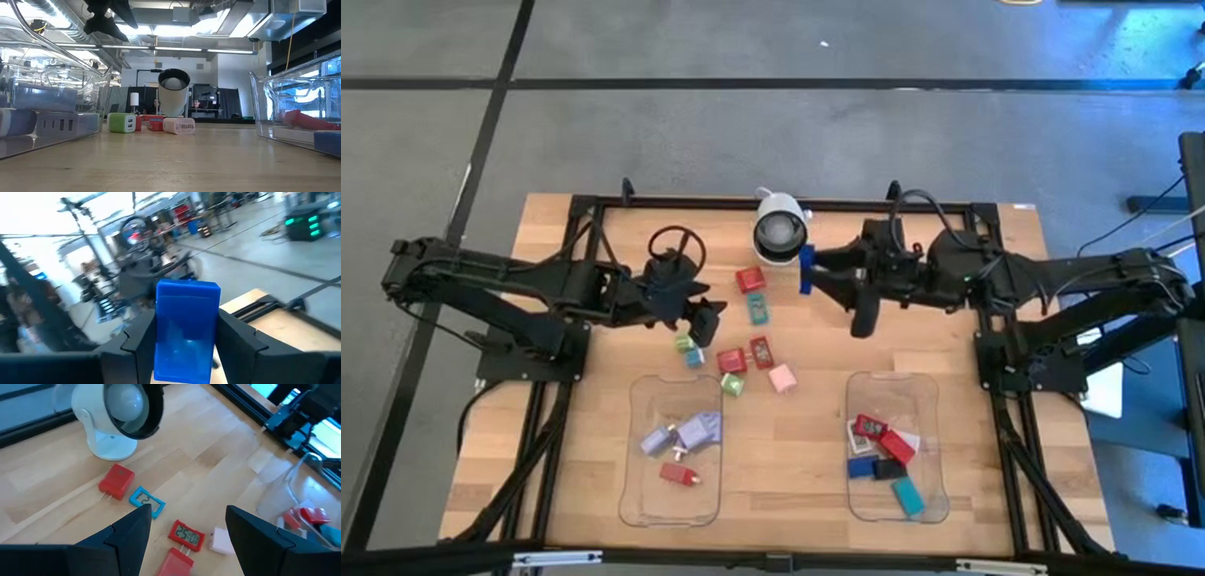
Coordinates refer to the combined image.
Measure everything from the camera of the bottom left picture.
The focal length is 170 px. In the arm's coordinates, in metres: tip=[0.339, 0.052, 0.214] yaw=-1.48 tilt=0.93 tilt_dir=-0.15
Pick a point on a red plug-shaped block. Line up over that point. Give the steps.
Red plug-shaped block: pixel (117, 482)
Going straight down, the gripper lands at: (139, 558)
Offset right in the image ~ -0.056 m
Offset up in the image ~ 0.123 m
Image right, in the arm's axes = (cos(yaw), sin(yaw)) = (cos(-1.48), sin(-1.48)) = (0.091, -0.996)
Image up, in the arm's axes = (-sin(yaw), cos(yaw)) = (0.996, 0.091)
Move = offset right * image right + offset up * image up = -0.056 * (0.091, -0.996) + 0.123 * (0.996, 0.091) = (0.117, 0.067) m
Goal = tip + move = (0.339, 0.052) + (0.117, 0.067) = (0.456, 0.119) m
Length of the move = sqrt(0.117**2 + 0.067**2) = 0.135 m
Lined up before the move (within 0.02 m)? 0.135 >= 0.02, so no
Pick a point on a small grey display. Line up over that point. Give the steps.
Small grey display: pixel (187, 534)
Going straight down, the gripper lands at: (139, 558)
Offset right in the image ~ 0.083 m
Offset up in the image ~ 0.043 m
Image right, in the arm's axes = (cos(yaw), sin(yaw)) = (cos(-1.48), sin(-1.48)) = (0.091, -0.996)
Image up, in the arm's axes = (-sin(yaw), cos(yaw)) = (0.996, 0.091)
Move = offset right * image right + offset up * image up = 0.083 * (0.091, -0.996) + 0.043 * (0.996, 0.091) = (0.050, -0.079) m
Goal = tip + move = (0.339, 0.052) + (0.050, -0.079) = (0.389, -0.027) m
Length of the move = sqrt(0.050**2 + (-0.079)**2) = 0.093 m
Lined up before the move (within 0.02 m)? 0.093 >= 0.02, so no
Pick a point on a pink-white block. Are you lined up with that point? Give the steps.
Pink-white block: pixel (219, 540)
Going straight down, the gripper lands at: (139, 558)
Offset right in the image ~ 0.142 m
Offset up in the image ~ 0.032 m
Image right, in the arm's axes = (cos(yaw), sin(yaw)) = (cos(-1.48), sin(-1.48)) = (0.091, -0.996)
Image up, in the arm's axes = (-sin(yaw), cos(yaw)) = (0.996, 0.091)
Move = offset right * image right + offset up * image up = 0.142 * (0.091, -0.996) + 0.032 * (0.996, 0.091) = (0.045, -0.139) m
Goal = tip + move = (0.339, 0.052) + (0.045, -0.139) = (0.384, -0.087) m
Length of the move = sqrt(0.045**2 + (-0.139)**2) = 0.146 m
Lined up (within 0.02 m)? 0.146 >= 0.02, so no
